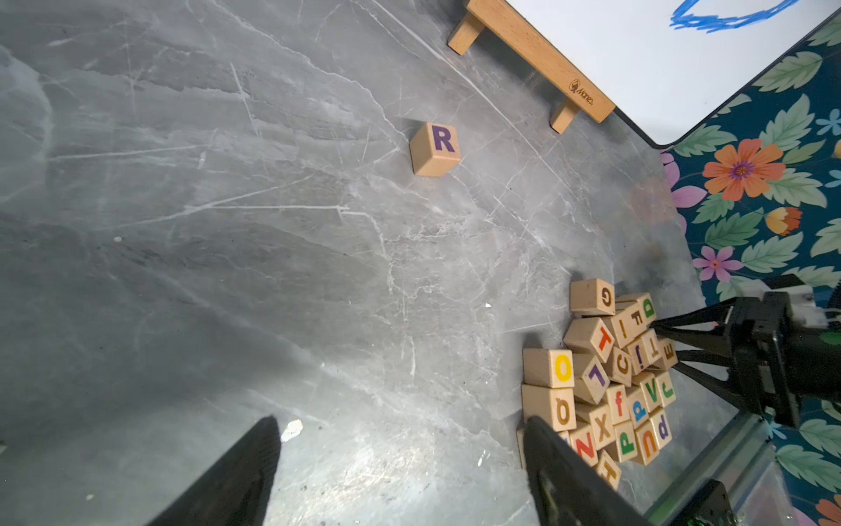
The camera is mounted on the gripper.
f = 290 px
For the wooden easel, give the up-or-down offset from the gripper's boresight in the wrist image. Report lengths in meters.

up: 0.097

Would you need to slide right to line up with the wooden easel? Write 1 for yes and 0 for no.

1

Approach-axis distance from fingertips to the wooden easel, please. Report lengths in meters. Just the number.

0.294

